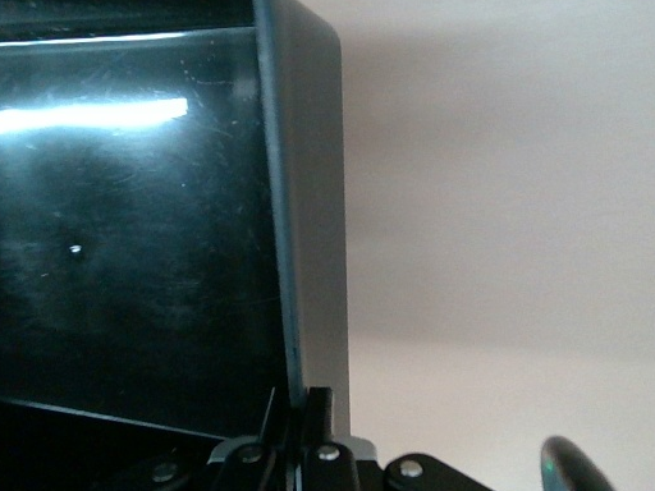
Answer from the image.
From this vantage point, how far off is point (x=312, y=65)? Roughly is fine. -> 5 inches
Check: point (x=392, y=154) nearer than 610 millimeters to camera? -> yes
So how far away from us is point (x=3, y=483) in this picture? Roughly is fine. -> 10 inches
